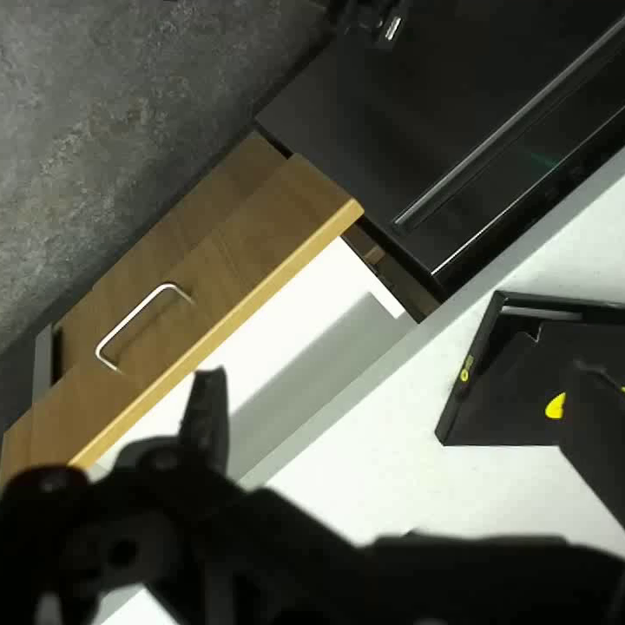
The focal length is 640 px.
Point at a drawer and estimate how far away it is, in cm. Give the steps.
Pixel: (261, 215)
Edge pixels: (0, 461), (313, 167)
Apparent size = √((313 - 0)² + (461 - 167)²) = 429 px
Real size ≈ 44.4 cm
Distance from the camera = focal length × real size / apparent size = 640 × 44.4 / 429 = 66.2 cm
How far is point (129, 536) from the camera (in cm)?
11.3
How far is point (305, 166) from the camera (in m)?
0.614
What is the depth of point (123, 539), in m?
0.113
